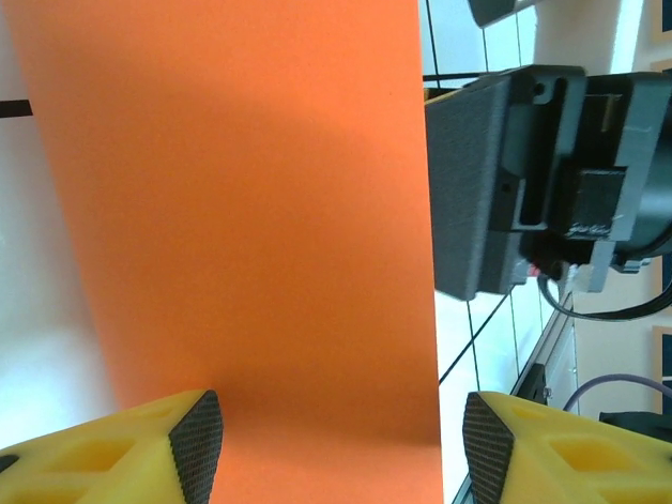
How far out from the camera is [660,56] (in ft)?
1.640

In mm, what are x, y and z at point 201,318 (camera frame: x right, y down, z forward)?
(-29, 14, 90)

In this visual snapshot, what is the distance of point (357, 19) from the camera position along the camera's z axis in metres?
0.070

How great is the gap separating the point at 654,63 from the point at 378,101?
0.605 m

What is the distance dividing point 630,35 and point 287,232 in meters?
0.119

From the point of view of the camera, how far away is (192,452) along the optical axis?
7.8 cm

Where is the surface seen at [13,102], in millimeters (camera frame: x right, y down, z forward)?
(-82, -38, 106)

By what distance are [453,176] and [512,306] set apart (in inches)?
13.74

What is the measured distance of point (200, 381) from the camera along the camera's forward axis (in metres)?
0.095

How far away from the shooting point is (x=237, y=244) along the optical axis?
0.275ft

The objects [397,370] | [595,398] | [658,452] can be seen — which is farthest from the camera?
[595,398]

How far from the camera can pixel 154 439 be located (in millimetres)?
68

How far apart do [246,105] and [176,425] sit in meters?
0.058

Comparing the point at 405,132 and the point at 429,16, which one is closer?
the point at 405,132

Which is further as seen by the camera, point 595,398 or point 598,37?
point 595,398

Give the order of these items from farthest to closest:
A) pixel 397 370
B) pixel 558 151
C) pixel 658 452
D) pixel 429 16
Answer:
pixel 429 16
pixel 558 151
pixel 397 370
pixel 658 452

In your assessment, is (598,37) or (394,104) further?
(598,37)

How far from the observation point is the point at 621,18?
0.389 ft

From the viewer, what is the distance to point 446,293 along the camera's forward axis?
120mm

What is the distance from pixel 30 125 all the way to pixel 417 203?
0.337 ft

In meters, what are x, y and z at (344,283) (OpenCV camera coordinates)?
(0.002, 0.006, 0.083)

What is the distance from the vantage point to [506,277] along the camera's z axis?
12.1 cm

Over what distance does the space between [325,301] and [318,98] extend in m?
0.038
